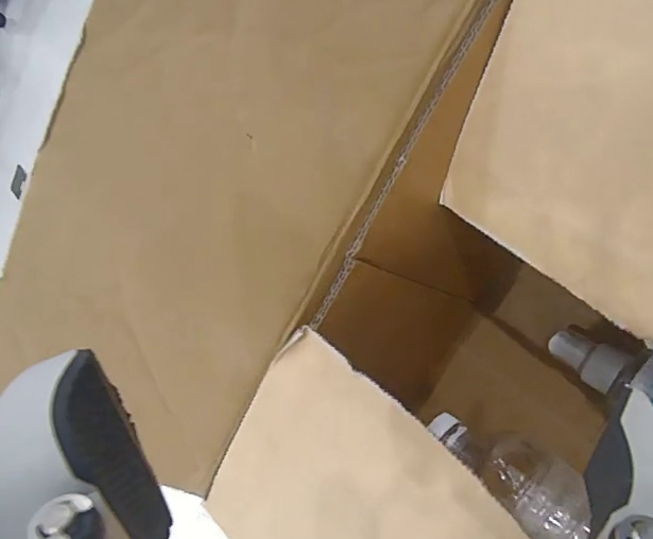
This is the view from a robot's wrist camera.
Please determine how far apart the surface at [545, 458] and the surface at [533, 275] are. Use centimetres. Answer in a sentence.
=> The vector from the surface at [545, 458] to the surface at [533, 275] has a length of 11.8 cm.
Which one is closer to the lens, the surface at [533, 275] or the surface at [387, 436], in this image? Answer in a sentence.
=> In the comparison between the surface at [533, 275] and the surface at [387, 436], the closer to the camera is the surface at [387, 436].
So how far away from us is the surface at [491, 297] in this picture in centimetres? Answer in a sentence.
=> Relative to the camera, the surface at [491, 297] sits at a depth of 34.0 cm.
Which is nearer to us in this shot, the surface at [495, 428] or the surface at [92, 529]? Answer in a sentence.
=> Looking at the surface at [495, 428] and the surface at [92, 529], what sits nearer the lens is the surface at [92, 529].
What depth does the camera see the surface at [49, 450] at in centimetres? Tell me briefly.
=> The camera depth at the surface at [49, 450] is 8.3 cm.
Please report the distance between the lens and the surface at [545, 458]. Use centimetres. Answer in a sentence.
=> The surface at [545, 458] lies at roughly 28.5 cm from the camera.
